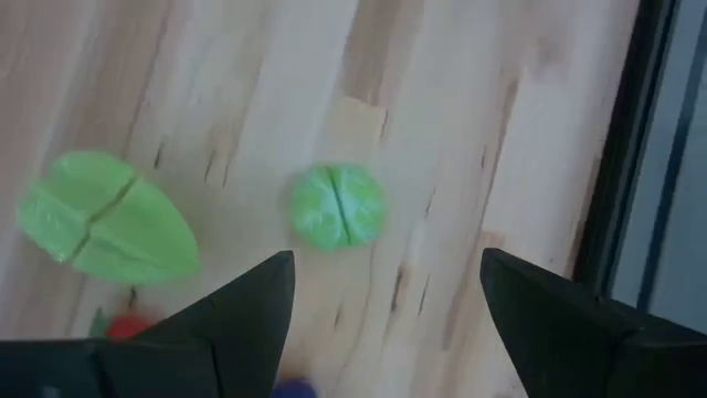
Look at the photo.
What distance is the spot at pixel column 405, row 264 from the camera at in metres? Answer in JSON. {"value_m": 0.240}
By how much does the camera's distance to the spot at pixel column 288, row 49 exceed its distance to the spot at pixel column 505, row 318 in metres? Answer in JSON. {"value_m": 0.123}
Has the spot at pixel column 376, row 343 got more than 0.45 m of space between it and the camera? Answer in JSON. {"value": false}
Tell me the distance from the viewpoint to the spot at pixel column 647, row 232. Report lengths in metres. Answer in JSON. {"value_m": 0.285}
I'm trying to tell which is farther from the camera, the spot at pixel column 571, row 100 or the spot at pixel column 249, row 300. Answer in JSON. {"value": "spot at pixel column 571, row 100"}
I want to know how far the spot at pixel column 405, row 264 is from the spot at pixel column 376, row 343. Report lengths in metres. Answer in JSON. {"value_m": 0.055}
